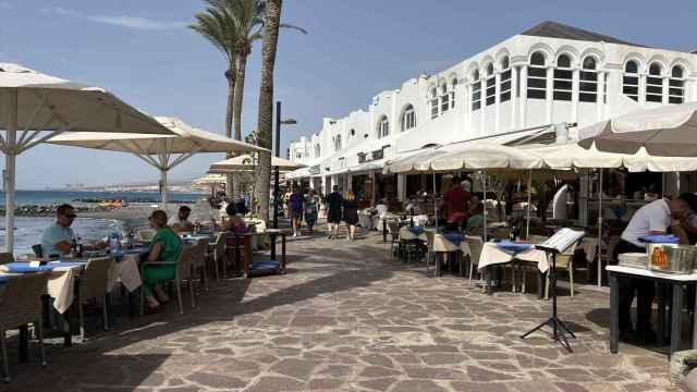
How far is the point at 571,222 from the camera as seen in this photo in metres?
12.5

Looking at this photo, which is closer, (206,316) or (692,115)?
(692,115)

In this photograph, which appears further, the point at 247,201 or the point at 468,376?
the point at 247,201

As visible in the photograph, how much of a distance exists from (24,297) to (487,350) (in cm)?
419

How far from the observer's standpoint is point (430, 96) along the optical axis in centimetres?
2672

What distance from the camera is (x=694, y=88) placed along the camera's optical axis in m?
20.9

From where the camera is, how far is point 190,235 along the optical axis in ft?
30.0

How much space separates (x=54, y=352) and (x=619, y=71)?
20.7 m

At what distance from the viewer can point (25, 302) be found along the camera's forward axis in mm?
4383

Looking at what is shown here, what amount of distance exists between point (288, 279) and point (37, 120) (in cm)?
456

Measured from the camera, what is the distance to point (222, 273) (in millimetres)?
9883

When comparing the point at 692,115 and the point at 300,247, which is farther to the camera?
the point at 300,247

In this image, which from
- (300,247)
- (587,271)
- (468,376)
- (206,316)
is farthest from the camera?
(300,247)

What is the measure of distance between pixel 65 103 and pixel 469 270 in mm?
6834

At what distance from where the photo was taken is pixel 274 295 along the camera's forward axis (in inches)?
313

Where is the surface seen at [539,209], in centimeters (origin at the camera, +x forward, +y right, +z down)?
(1442, 515, 37)

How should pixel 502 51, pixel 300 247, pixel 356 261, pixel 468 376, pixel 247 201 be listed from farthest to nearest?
1. pixel 247 201
2. pixel 502 51
3. pixel 300 247
4. pixel 356 261
5. pixel 468 376

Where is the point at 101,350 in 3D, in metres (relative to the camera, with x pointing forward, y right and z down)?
(5.23, -2.41, 1.50)

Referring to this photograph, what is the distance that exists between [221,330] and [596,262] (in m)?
7.05

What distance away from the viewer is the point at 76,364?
189 inches

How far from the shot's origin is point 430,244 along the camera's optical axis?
10.1 meters

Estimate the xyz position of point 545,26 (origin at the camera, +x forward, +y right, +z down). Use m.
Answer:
(23.27, 8.54, -7.36)

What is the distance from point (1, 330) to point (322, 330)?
3067 mm
